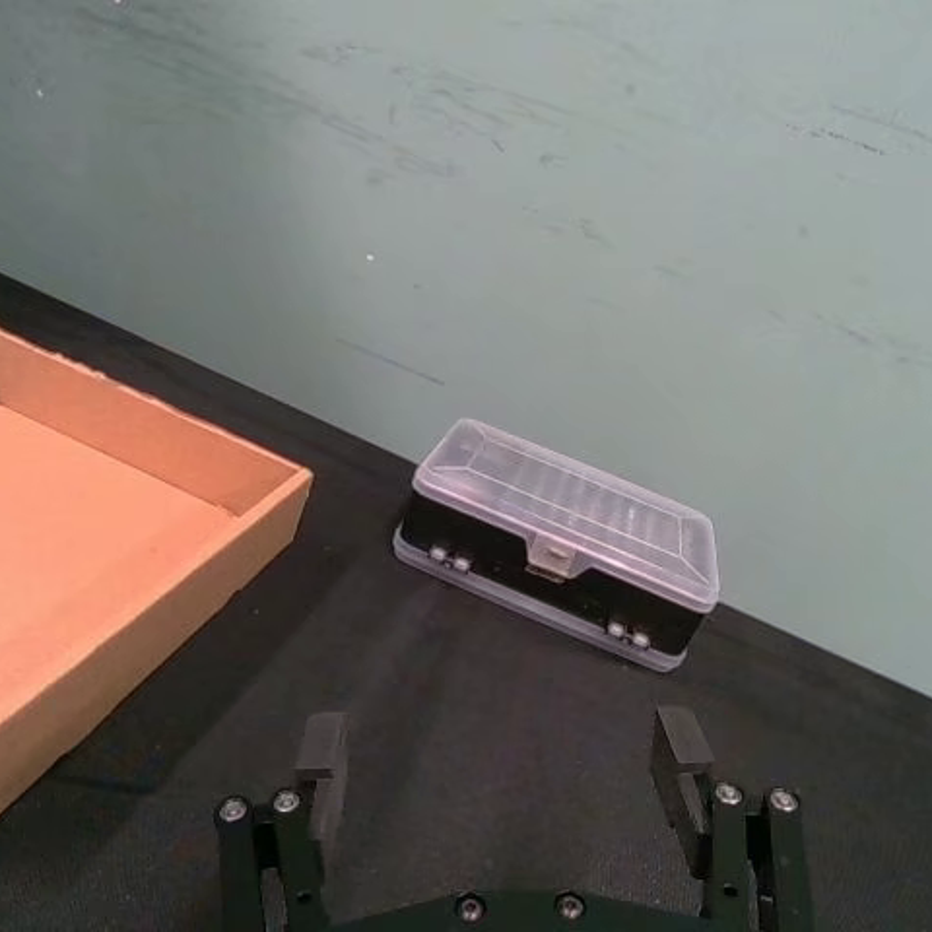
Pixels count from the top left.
Tip to tip, the case measures about 15.3 cm.
